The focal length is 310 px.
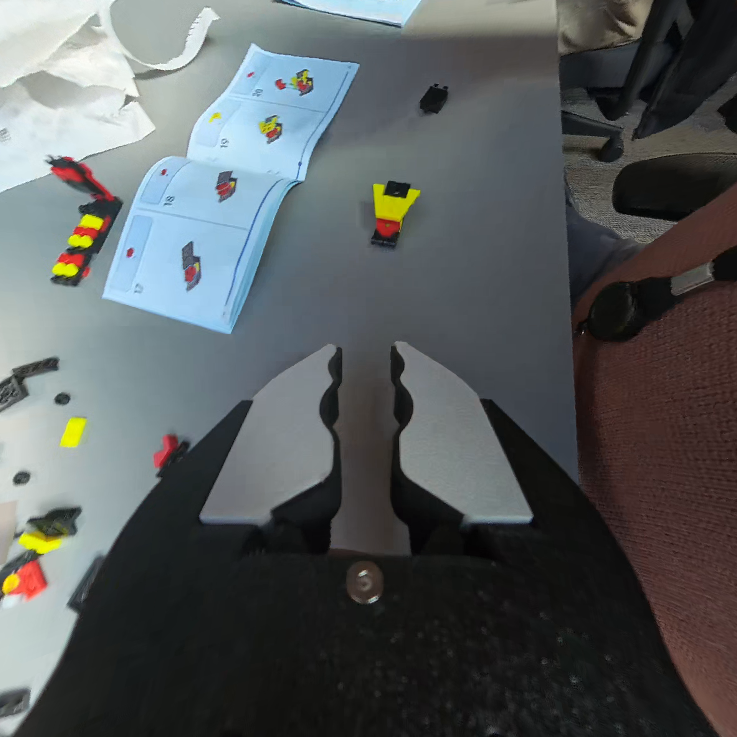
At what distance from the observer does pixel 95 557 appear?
165 mm

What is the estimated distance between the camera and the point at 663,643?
1.83 inches

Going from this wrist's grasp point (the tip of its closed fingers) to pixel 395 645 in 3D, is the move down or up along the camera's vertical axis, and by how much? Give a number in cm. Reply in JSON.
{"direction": "down", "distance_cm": 4.8}

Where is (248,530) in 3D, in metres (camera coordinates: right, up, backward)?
(-0.023, -0.032, -0.060)

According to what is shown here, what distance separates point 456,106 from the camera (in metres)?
0.243

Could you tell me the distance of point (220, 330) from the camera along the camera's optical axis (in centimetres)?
20.0

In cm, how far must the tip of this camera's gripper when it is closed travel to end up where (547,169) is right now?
19.7

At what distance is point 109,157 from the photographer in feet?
0.842

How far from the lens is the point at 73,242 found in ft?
0.722

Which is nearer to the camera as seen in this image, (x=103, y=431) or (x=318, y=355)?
(x=318, y=355)

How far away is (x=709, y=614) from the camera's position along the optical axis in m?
0.126

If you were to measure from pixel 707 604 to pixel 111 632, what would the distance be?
0.202 metres

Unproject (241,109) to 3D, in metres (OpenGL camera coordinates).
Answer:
(-0.105, 0.214, -0.255)

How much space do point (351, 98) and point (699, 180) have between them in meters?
0.349

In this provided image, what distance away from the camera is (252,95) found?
26.2 centimetres

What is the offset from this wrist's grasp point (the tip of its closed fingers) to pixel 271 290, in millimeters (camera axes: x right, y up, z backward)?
(-65, 42, -63)

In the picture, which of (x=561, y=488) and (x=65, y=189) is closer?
(x=561, y=488)

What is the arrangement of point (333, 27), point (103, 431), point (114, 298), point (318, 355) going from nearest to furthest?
1. point (318, 355)
2. point (103, 431)
3. point (114, 298)
4. point (333, 27)

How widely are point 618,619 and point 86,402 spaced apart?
0.259 m

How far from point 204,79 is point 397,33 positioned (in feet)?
0.578

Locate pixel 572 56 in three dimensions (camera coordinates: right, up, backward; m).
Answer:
(0.403, 0.617, -0.611)

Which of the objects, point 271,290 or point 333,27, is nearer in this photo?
point 271,290

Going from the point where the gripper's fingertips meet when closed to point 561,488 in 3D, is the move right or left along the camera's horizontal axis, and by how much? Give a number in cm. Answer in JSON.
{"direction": "right", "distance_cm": 4.3}

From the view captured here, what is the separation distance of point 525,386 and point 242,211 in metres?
0.209

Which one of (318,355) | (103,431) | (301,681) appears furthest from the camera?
(103,431)

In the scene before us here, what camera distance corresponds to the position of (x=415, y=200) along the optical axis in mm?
219

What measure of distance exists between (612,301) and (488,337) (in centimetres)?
6.5
